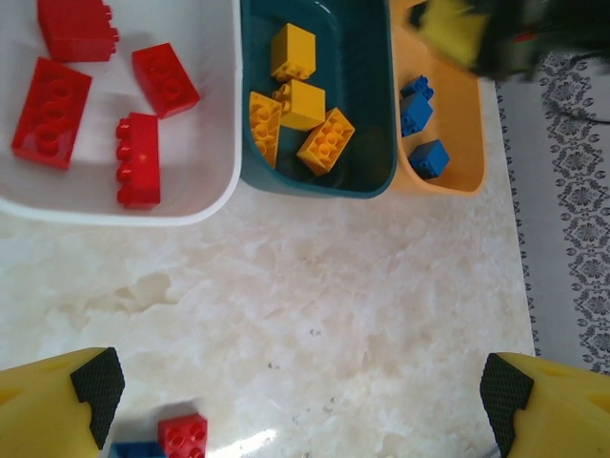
Input: How far away from the viewer does the white tub at 205,191 sit? No need to be exact.
Output: The white tub at 205,191 sits about 282 mm away.
Input: From this vantage point, how far off is the dark teal tub at 363,86? No need to be exact.
Output: It's about 392 mm away.
Input: Should the TCP slide left or right to align with the white tub at 205,191?
Output: Left, I think.
Input: In this wrist-cam shot, should you move up or down to point straight at the dark teal tub at 363,86?
Output: It's up.
Input: How big is the sideways gap from the hand to the dark teal tub at 363,86, and which way? No need to be exact.
Output: It's 64 mm to the right.
